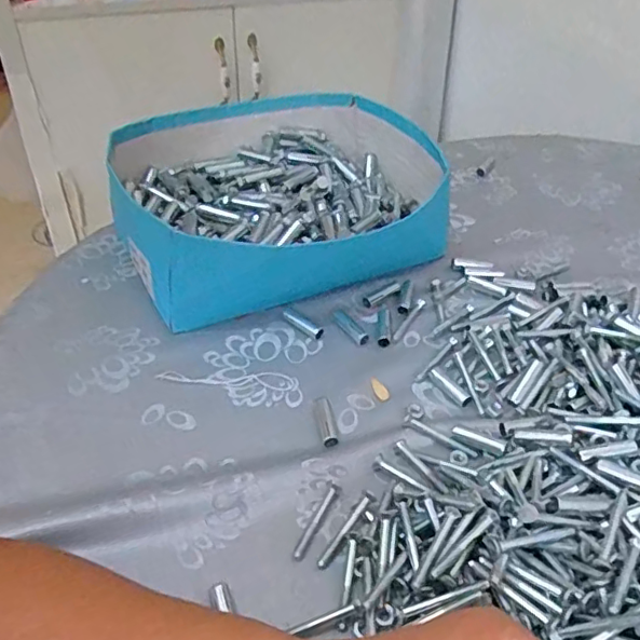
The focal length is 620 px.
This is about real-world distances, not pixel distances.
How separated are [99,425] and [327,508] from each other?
0.177m

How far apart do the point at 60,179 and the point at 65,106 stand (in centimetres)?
17.0

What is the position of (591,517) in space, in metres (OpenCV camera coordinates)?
(0.170, 0.124, 0.376)

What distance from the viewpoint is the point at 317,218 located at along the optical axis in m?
0.557

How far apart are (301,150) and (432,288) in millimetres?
227

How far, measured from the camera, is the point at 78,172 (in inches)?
48.45

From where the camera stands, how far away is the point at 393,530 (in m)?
0.372

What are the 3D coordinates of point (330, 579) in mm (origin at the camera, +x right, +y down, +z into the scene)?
(7, 155, 363)

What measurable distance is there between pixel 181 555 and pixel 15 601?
0.110 m

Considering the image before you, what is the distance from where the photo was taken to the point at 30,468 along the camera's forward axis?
16.56 inches

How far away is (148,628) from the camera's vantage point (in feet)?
0.891

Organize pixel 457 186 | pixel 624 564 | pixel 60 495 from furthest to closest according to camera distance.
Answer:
pixel 457 186
pixel 60 495
pixel 624 564

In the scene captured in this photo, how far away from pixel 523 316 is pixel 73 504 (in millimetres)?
382

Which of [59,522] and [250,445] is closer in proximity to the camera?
[59,522]

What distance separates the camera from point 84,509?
15.16 inches

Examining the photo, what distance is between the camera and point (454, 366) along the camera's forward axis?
49.7 cm

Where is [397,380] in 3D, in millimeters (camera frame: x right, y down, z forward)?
(62, 48, 488)

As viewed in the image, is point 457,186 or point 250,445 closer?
point 250,445

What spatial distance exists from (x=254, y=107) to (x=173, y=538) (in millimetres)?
468

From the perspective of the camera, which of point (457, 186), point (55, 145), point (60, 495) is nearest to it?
point (60, 495)

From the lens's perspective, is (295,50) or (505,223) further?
(295,50)

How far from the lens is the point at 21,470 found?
420 millimetres

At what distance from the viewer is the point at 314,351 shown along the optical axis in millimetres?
514
